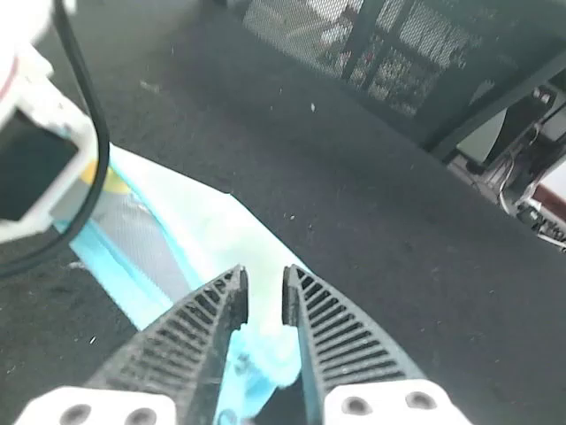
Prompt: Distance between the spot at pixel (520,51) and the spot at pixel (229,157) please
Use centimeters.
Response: 29.0

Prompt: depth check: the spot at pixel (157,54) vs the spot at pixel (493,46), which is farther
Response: spot at pixel (157,54)

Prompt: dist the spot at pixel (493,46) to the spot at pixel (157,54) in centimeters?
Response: 34.6

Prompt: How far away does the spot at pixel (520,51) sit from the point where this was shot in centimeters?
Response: 37.5

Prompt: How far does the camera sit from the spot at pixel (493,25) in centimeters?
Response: 37.2

